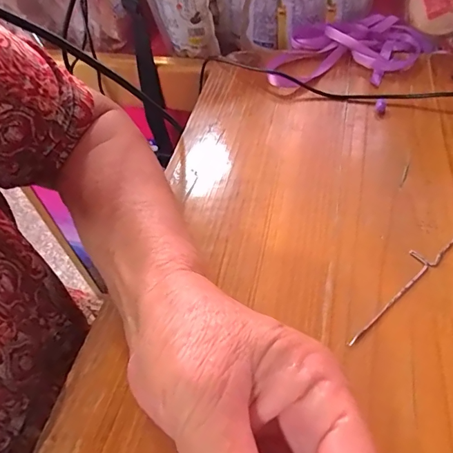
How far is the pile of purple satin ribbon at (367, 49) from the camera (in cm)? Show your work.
Endpoints: (291, 42), (434, 48)
Real size: about 14.7 cm
Apparent size = sqrt((434 - 291)^2 + (48 - 42)^2) = 143 px
Focal length: about 420 px
Distance from the camera = focal length * real size / apparent size = 420 * 14.7 / 143 = 43.2 cm
